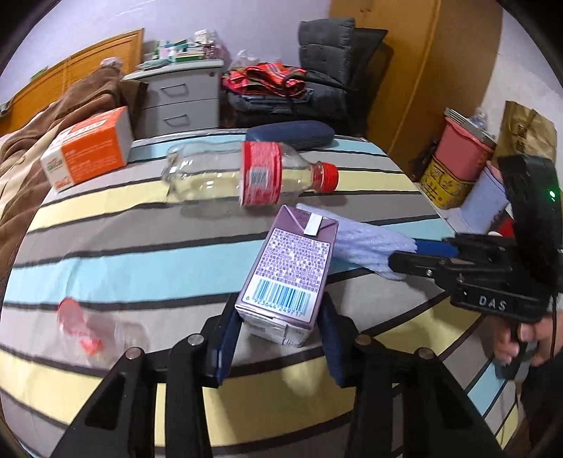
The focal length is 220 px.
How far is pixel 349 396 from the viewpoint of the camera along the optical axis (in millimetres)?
110

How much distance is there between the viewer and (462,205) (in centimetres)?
72.1

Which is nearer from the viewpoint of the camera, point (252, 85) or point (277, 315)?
point (277, 315)

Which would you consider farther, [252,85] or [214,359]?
[252,85]

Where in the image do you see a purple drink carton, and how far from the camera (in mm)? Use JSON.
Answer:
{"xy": [290, 275], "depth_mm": 103}

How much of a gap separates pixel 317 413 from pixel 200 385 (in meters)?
0.090

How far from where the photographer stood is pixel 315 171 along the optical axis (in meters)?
0.189

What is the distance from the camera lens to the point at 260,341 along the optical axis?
12.9cm

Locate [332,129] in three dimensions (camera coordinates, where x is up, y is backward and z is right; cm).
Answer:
(18.4, -31.1, 8.9)

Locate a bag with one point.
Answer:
(529, 134)

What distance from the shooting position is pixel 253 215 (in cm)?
19.8

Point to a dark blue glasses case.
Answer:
[290, 135]

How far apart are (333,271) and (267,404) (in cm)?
11.3

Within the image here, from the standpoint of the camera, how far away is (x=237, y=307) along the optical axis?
3.69 inches

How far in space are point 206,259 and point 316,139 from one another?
0.242 m

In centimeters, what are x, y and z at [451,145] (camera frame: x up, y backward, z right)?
(40.3, -61.1, 71.4)

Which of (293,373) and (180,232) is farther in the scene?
(180,232)

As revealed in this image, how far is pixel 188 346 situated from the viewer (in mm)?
70

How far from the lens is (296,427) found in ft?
0.312

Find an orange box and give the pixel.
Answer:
(88,148)

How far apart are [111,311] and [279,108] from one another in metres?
0.728
